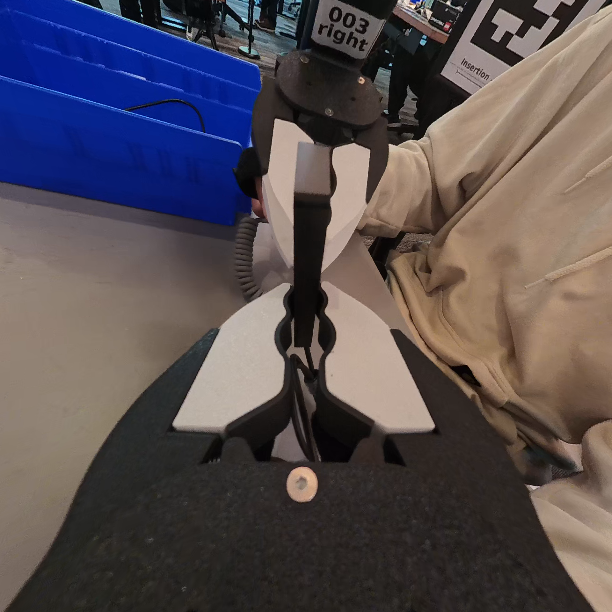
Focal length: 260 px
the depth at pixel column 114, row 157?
22.9 cm
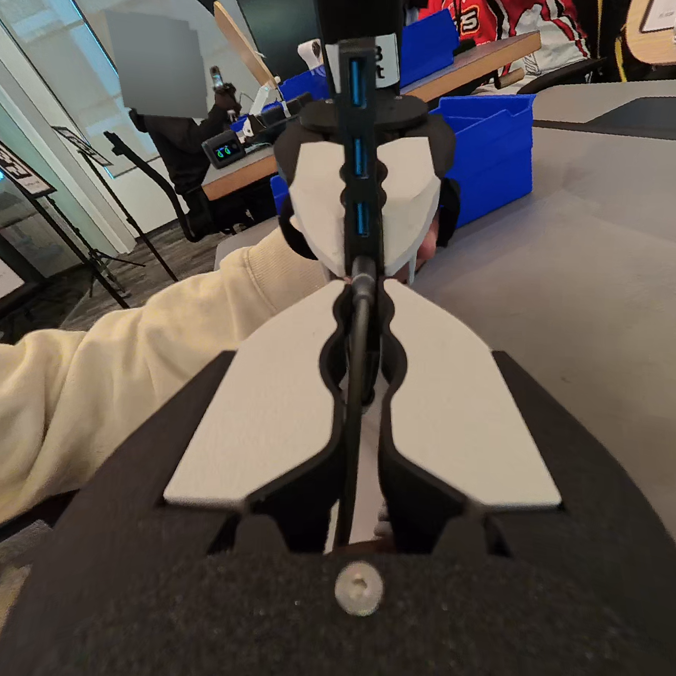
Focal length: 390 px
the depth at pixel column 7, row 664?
5.1 cm
